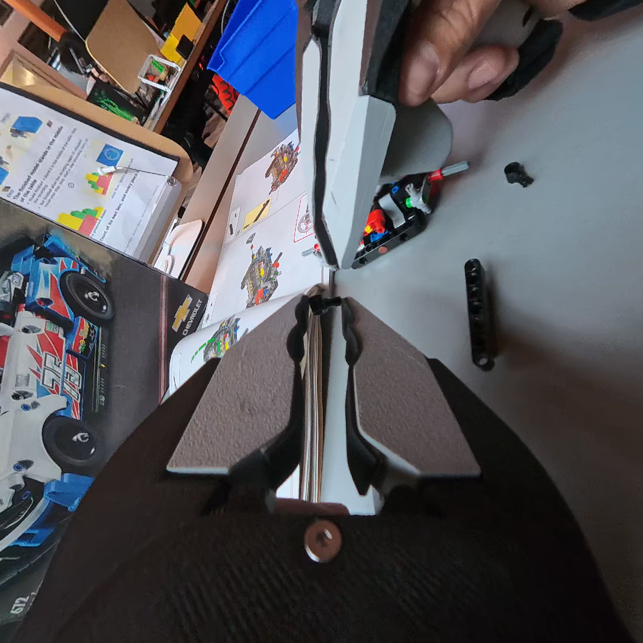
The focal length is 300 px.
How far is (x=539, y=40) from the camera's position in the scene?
0.479 ft

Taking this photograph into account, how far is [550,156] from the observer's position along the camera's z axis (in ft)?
0.53

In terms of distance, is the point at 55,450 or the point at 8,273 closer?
the point at 8,273

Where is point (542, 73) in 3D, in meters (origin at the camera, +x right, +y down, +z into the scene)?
(0.132, -0.148, 0.184)

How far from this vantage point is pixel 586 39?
0.17 metres

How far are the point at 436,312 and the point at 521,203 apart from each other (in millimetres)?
72

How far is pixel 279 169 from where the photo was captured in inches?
14.98

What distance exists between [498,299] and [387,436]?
0.11 meters

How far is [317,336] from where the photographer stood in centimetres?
21.1

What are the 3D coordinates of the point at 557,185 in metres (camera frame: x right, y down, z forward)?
(0.118, -0.067, 0.152)

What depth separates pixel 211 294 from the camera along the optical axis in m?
0.37

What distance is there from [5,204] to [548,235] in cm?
39.3

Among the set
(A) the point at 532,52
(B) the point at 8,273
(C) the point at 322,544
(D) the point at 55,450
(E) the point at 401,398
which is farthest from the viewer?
(D) the point at 55,450

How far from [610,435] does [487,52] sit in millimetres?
164

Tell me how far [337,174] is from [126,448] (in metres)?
0.12

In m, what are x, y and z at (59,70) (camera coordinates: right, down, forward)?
(-4.146, -3.956, 5.003)

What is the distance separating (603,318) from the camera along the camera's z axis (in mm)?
120

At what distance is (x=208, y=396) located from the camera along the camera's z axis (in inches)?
3.23

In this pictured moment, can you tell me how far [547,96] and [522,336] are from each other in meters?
0.15

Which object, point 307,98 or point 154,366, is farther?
point 154,366

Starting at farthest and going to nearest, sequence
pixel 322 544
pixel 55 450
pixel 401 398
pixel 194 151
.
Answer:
pixel 194 151 > pixel 55 450 > pixel 401 398 > pixel 322 544

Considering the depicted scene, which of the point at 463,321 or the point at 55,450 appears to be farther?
the point at 55,450

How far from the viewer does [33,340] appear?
0.946ft
